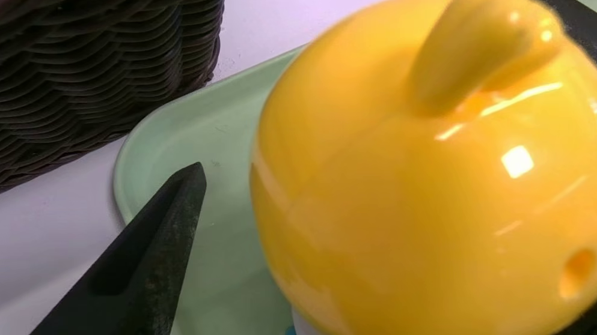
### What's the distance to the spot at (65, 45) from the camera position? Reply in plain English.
Looks like 4.3 inches.

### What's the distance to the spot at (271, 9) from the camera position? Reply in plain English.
Looks like 8.6 inches.

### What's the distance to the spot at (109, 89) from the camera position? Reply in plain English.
Looks like 5.7 inches.

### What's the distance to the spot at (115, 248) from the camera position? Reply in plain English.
Looks like 3.3 inches.

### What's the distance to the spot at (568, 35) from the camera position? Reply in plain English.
Looks like 5.7 inches.

